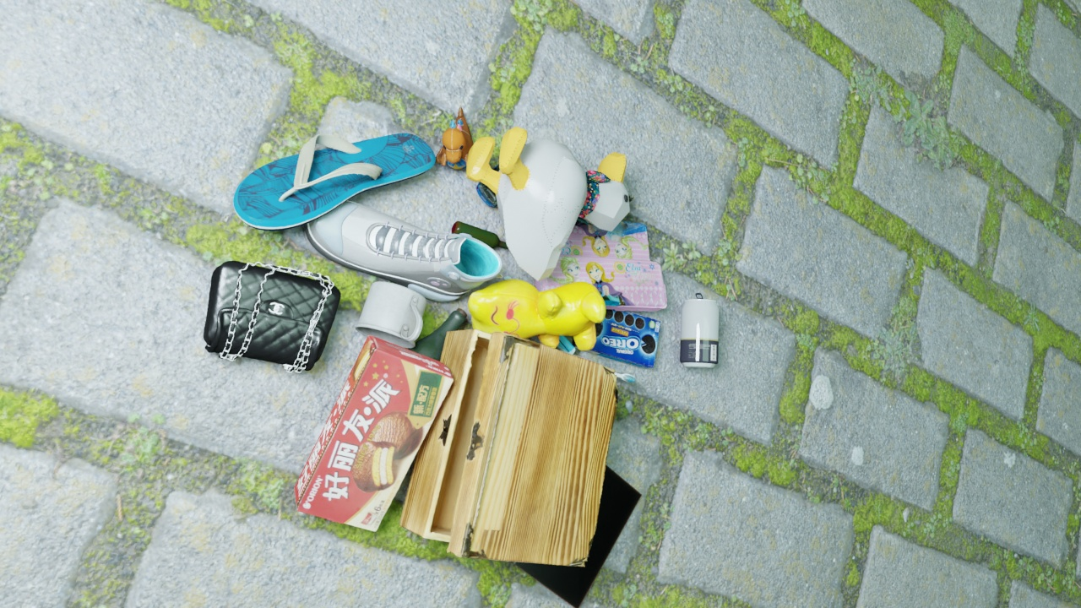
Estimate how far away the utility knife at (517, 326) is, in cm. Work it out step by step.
Edges: (494, 318), (575, 345)
Real size across the line of sight ≈ 13.3 cm
Apparent size = √((575 − 494)² + (345 − 318)²) = 85 px
Focal length ≈ 770 px
Depth = focal length × real size / apparent size = 770 × 13.3 / 85 = 120.5 cm
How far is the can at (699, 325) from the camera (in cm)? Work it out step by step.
Edges: (698, 292), (695, 367)
Real size across the line of sight ≈ 12.9 cm
Apparent size = √((698 − 695)² + (367 − 292)²) = 75 px
Depth = focal length × real size / apparent size = 770 × 12.9 / 75 = 132.4 cm
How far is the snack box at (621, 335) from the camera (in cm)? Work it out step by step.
Edges: (595, 329), (657, 343)
Real size across the line of sight ≈ 10.4 cm
Apparent size = √((657 − 595)² + (343 − 329)²) = 64 px
Depth = focal length × real size / apparent size = 770 × 10.4 / 64 = 125.1 cm
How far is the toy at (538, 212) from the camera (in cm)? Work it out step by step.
Edges: (479, 137), (553, 271)
Real size across the line of sight ≈ 22.1 cm
Apparent size = √((553 − 479)² + (271 − 137)²) = 153 px
Depth = focal length × real size / apparent size = 770 × 22.1 / 153 = 111.2 cm
